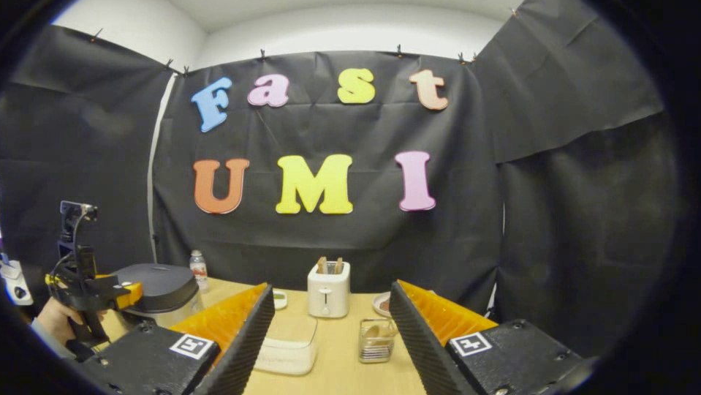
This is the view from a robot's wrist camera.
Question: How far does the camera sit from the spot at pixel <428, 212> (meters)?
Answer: 1.034m.

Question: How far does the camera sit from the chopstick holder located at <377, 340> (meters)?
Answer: 0.410m.

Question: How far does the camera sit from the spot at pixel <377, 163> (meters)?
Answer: 1.106m.

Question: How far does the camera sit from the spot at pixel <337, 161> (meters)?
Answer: 1.121m.

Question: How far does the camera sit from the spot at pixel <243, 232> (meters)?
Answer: 1.018m.

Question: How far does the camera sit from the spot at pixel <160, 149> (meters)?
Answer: 0.931m.

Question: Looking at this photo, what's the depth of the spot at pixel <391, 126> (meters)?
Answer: 1.142m.

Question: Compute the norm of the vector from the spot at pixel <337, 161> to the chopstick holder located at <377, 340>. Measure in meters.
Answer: 0.902m.

